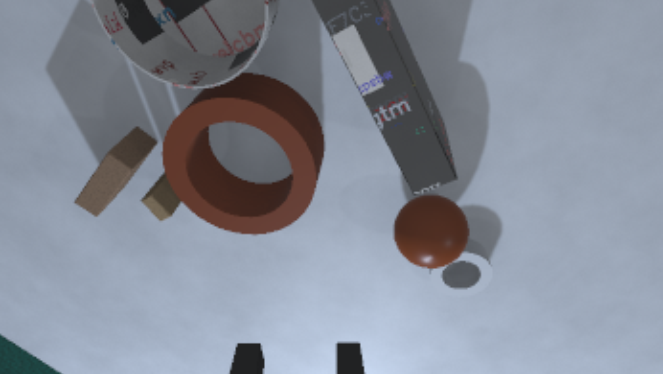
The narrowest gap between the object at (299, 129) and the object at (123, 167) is 2.6 centimeters.
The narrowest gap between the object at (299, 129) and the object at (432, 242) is 6.7 centimeters.
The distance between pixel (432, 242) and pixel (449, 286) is 8.8 centimeters.
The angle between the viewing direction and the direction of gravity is 33 degrees.
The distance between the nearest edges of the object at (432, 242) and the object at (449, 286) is 0.9 centimeters.
